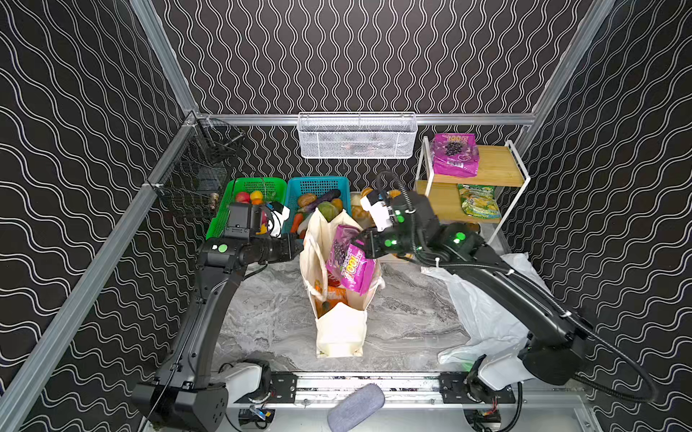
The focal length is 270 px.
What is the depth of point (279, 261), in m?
0.63
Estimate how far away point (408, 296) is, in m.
0.94
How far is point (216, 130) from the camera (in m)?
1.01
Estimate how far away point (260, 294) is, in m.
0.94
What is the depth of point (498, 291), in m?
0.44
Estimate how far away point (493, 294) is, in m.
0.46
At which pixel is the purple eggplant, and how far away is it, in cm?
(335, 193), 116.0 cm
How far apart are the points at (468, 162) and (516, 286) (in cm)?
47.1
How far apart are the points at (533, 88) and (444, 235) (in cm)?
75.1
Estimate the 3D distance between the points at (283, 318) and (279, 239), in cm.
38.0
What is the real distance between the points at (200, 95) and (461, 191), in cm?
97.5
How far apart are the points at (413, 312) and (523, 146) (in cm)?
74.8
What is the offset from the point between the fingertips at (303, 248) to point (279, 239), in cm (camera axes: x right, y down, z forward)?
-4.1, -2.7, -9.0
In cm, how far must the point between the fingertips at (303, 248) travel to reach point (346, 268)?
13.4
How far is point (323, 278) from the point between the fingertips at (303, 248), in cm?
15.8
